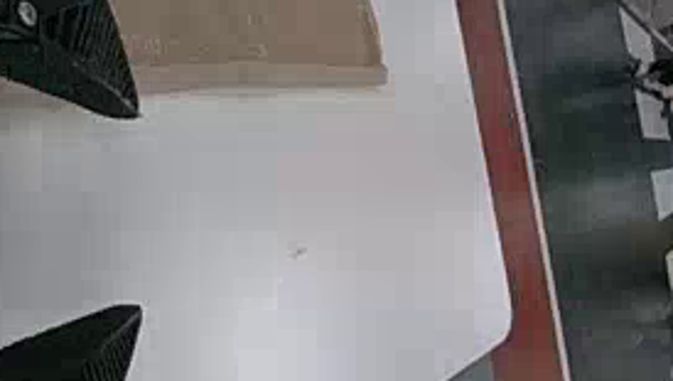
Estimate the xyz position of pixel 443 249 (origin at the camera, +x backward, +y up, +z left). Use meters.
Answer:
(-0.520, -0.058, -0.104)

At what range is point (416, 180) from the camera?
505 millimetres

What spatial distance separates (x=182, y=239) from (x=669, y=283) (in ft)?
21.861

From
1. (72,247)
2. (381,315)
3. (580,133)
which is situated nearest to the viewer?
(72,247)

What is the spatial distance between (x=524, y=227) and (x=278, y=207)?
2.700m

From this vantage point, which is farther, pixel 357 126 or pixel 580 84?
pixel 580 84

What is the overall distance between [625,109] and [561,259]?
2.990 metres

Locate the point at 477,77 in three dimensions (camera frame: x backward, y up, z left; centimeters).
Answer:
(-269.7, 56.5, -70.7)

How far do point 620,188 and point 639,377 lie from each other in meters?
1.604

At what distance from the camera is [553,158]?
3.407m

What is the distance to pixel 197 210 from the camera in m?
0.328

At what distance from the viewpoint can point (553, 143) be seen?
136.03 inches

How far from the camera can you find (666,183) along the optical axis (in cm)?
662.8

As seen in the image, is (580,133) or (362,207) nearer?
(362,207)

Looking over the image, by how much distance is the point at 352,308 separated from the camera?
1.352 feet

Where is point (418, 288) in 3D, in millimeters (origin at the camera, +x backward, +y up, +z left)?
(-479, -89, -74)

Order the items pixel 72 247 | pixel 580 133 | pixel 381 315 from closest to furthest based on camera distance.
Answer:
pixel 72 247, pixel 381 315, pixel 580 133

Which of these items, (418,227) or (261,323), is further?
(418,227)

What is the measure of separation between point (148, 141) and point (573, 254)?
3.543 meters

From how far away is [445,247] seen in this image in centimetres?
52.4

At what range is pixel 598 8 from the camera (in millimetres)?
5166

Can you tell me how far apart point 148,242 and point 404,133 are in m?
0.277

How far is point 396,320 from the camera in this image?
0.448 m
